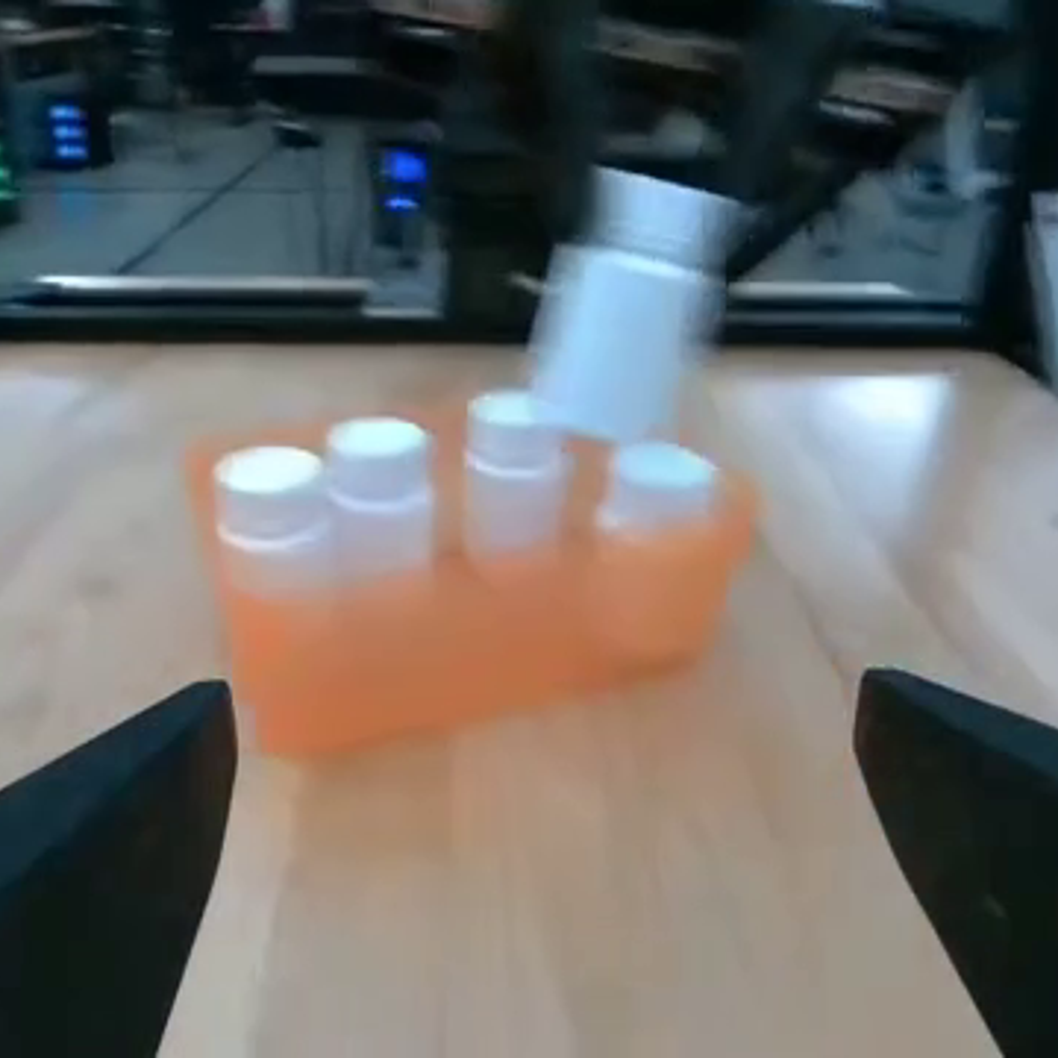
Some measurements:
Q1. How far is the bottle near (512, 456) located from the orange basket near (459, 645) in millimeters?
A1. Just about 95 millimetres.

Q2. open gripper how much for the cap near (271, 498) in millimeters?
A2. Around 34 millimetres across.

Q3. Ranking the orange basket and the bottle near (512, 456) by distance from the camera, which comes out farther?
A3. The more distant is the bottle.

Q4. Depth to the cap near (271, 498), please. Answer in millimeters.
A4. 313 millimetres from the camera.

